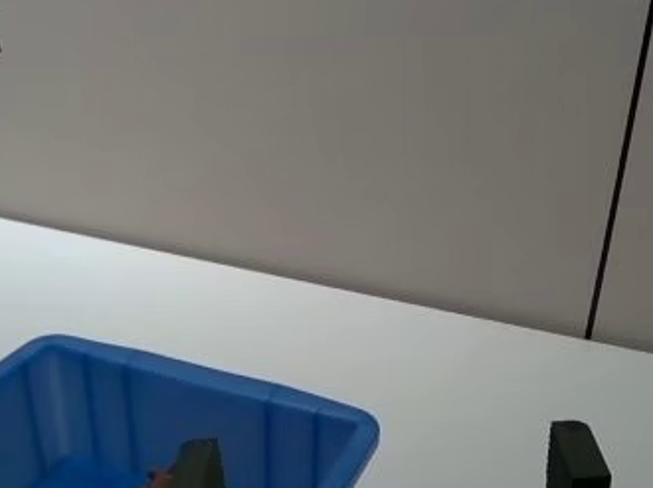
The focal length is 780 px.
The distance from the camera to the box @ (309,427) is 34.2 centimetres.
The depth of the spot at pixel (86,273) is 60.3 centimetres.
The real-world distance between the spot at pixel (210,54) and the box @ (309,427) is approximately 31.9 centimetres.
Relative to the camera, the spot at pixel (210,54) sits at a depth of 56.4 centimetres.
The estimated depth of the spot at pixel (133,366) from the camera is 36.8 centimetres.
